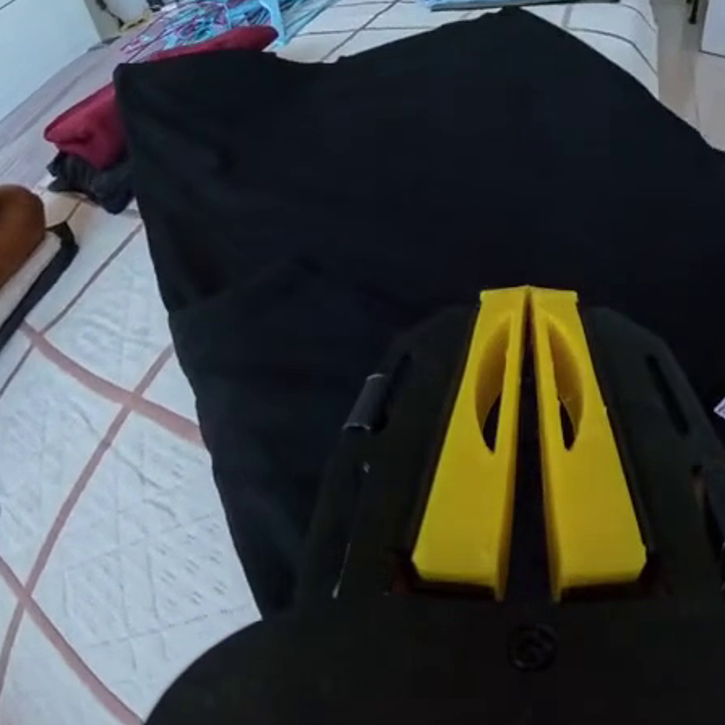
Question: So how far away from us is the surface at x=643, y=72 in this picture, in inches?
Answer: The camera is 22 in from the surface at x=643, y=72.

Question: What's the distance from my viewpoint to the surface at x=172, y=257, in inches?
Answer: That's 18 in.

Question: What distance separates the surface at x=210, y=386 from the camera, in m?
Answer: The camera is 0.35 m from the surface at x=210, y=386.

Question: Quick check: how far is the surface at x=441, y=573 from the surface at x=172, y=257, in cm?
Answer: Best guess: 47 cm.

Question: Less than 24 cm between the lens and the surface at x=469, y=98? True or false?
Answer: false

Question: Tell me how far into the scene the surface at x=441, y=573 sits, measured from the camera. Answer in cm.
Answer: Estimated at 7 cm.

